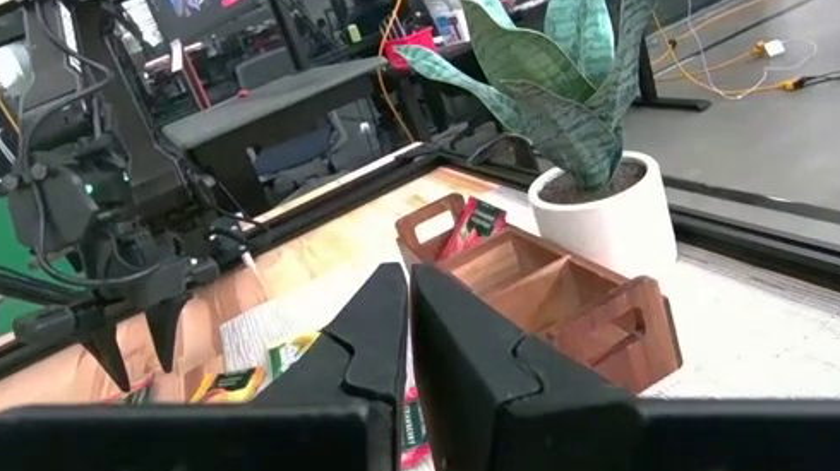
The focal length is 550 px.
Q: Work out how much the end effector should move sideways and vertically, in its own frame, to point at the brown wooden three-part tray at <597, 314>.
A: Move the gripper 11.2 cm right and 10.7 cm down.
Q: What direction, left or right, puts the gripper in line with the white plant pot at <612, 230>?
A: Right.
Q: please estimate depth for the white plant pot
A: Somewhere near 36.6 cm.
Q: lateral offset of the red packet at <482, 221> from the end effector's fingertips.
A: I'd say 9.1 cm right.
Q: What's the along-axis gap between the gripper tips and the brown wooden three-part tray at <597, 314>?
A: Still 15.3 cm.
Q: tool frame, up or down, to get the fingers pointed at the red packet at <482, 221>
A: In the gripper's frame, the vertical direction toward the red packet at <482, 221> is down.
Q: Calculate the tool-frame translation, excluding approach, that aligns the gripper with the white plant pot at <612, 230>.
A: To line the gripper up with the white plant pot at <612, 230> in its own frame, it should move 15.4 cm right and 9.7 cm down.
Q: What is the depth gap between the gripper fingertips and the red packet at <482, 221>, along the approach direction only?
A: Approximately 34.1 cm.
